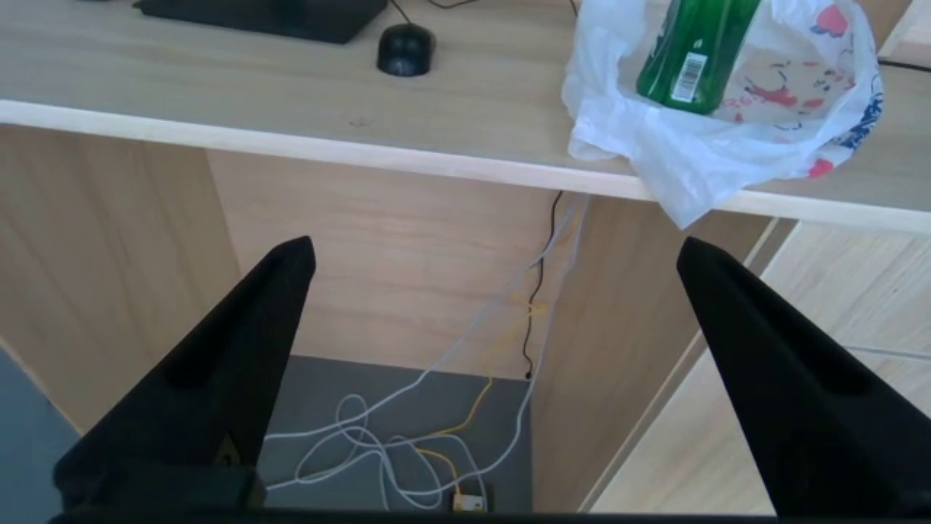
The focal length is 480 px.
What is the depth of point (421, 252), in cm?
97.1
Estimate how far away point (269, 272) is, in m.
0.11
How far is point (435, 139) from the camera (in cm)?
34.0
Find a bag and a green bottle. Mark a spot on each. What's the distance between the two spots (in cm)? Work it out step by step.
Bag: pixel (790, 124), depth ≈ 34.7 cm
Green bottle: pixel (684, 77), depth ≈ 36.0 cm
Offset in the image plane ≈ 8.2 cm
Depth offset = 36.0 - 34.7 = 1.3 cm
Straight-line distance = √(offset in the image plane² + depth offset²) = √(8.2² + 1.3²) = 8.3 cm
